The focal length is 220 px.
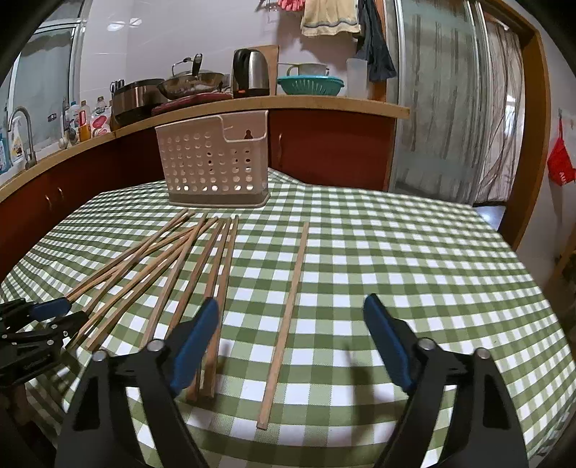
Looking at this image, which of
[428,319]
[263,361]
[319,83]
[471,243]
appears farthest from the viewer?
[319,83]

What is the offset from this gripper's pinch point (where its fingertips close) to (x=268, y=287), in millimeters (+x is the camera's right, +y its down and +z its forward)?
(-20, 4, 70)

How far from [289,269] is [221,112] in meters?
0.59

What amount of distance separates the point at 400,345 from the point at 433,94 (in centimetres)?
164.8

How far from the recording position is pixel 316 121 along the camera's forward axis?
22.32 inches

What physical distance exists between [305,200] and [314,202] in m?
0.01

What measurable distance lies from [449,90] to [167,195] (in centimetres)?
171.1

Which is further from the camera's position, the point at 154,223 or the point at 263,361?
the point at 154,223

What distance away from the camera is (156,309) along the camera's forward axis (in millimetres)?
163

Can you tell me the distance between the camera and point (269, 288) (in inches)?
7.78

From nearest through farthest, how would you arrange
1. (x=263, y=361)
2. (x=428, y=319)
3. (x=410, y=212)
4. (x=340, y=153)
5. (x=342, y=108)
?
1. (x=263, y=361)
2. (x=428, y=319)
3. (x=410, y=212)
4. (x=342, y=108)
5. (x=340, y=153)

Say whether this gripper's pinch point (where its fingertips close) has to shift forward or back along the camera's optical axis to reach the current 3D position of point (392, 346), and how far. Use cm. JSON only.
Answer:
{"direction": "back", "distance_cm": 5.5}

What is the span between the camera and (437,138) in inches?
44.76

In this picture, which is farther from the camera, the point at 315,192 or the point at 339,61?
the point at 339,61

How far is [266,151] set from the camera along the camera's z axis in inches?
12.47

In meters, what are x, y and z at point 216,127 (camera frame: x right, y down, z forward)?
(-0.099, -0.160, 0.263)

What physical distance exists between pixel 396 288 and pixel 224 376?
169mm

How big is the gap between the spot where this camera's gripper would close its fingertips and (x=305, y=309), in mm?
53

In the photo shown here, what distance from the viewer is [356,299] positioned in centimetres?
18.5

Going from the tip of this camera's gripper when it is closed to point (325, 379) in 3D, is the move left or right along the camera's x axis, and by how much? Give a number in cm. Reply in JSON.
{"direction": "right", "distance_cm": 2.3}

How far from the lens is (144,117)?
2.507 feet

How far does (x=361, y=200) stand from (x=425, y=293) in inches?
8.37

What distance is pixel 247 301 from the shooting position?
18.5 cm

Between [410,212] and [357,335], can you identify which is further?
[410,212]

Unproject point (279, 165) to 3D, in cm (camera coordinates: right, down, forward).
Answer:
(-3.1, -24.5, 66.6)

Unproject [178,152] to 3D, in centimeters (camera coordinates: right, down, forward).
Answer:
(-17.3, -14.2, 29.4)

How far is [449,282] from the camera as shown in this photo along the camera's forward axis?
19.3 cm
